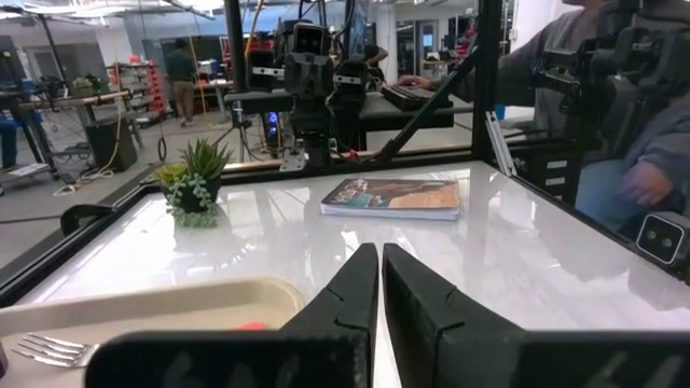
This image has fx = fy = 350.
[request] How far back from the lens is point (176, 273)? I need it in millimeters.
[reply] It's 491 millimeters away.
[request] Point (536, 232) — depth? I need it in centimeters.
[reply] It's roughly 51.9 centimeters from the lens.
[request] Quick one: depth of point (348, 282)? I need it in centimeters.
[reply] Looks like 7.7 centimeters.
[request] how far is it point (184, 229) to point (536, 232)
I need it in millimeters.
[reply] 581 millimeters
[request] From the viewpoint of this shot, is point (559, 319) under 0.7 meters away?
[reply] yes
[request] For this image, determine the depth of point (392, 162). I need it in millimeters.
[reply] It's roughly 873 millimeters from the lens.
